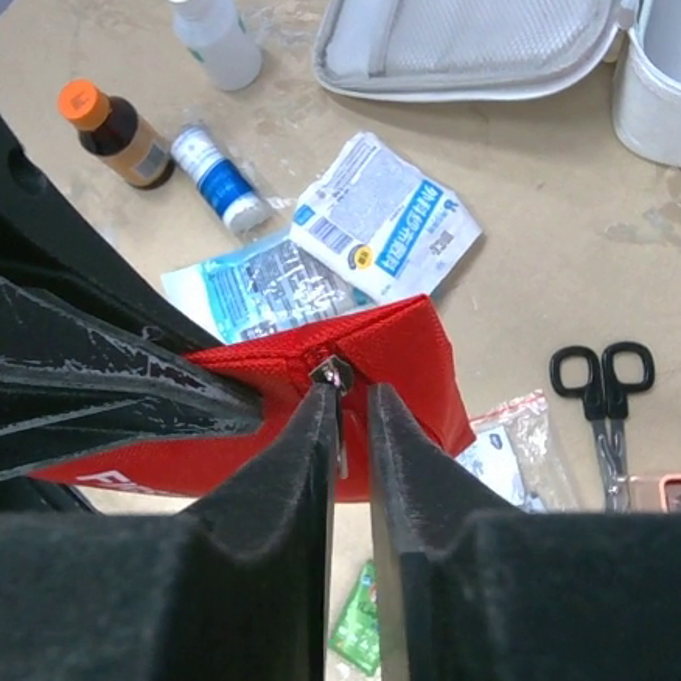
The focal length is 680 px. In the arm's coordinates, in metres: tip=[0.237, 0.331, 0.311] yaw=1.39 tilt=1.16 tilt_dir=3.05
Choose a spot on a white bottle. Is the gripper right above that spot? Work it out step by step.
White bottle: pixel (207, 24)
Where the gripper would land: (450, 465)
Offset right in the image: about -0.146 m
Offset up in the image: about 0.288 m
Image right, in the arm's axes = (cos(yaw), sin(yaw)) = (cos(1.39), sin(1.39)) = (0.180, 0.984)
Image up, in the arm's axes = (-sin(yaw), cos(yaw)) = (-0.984, 0.180)
Move = offset right * image right + offset up * image up = -0.146 * (0.180, 0.984) + 0.288 * (-0.984, 0.180) = (-0.310, -0.092) m
Target = tip + move = (0.237, 0.331) + (-0.310, -0.092) = (-0.073, 0.239) m
Distance to move = sqrt((-0.310)^2 + (-0.092)^2) = 0.323 m
Lined up (within 0.02 m)? 0.323 >= 0.02, so no
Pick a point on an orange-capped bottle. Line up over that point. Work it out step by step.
Orange-capped bottle: pixel (120, 137)
Where the gripper would land: (450, 465)
Offset right in the image: about -0.209 m
Offset up in the image: about 0.215 m
Image right, in the arm's axes = (cos(yaw), sin(yaw)) = (cos(1.39), sin(1.39)) = (0.180, 0.984)
Image up, in the arm's axes = (-sin(yaw), cos(yaw)) = (-0.984, 0.180)
Move = offset right * image right + offset up * image up = -0.209 * (0.180, 0.984) + 0.215 * (-0.984, 0.180) = (-0.249, -0.167) m
Target = tip + move = (0.237, 0.331) + (-0.249, -0.167) = (-0.012, 0.164) m
Distance to move = sqrt((-0.249)^2 + (-0.167)^2) = 0.300 m
Already lined up (within 0.02 m)? 0.300 >= 0.02, so no
